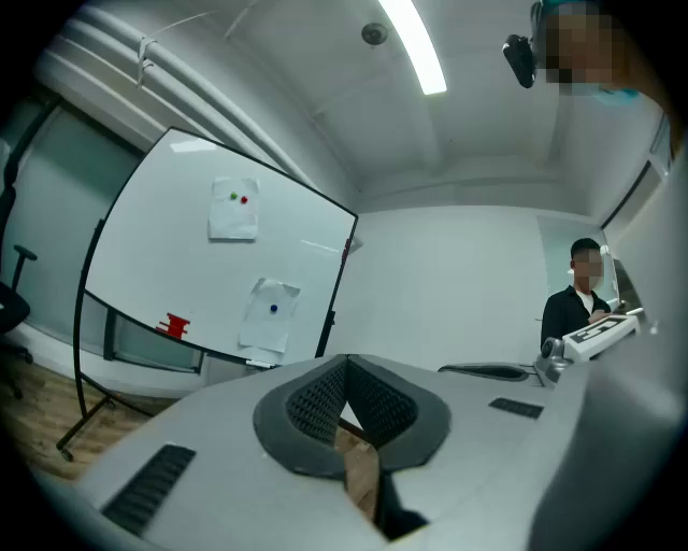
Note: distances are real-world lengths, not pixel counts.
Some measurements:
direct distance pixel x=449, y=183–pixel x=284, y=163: 182.5 cm
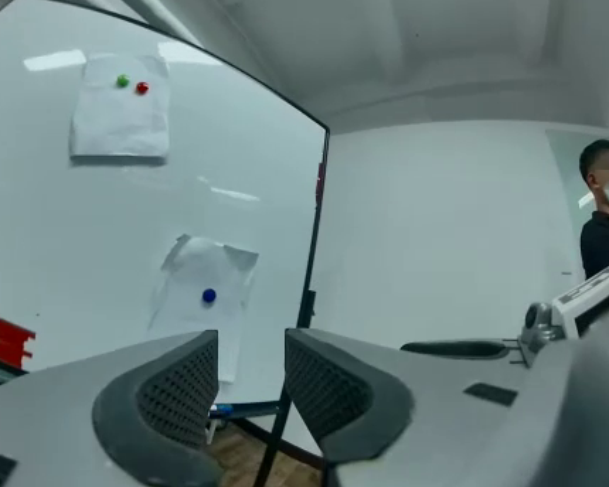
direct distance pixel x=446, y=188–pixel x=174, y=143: 149.9 cm
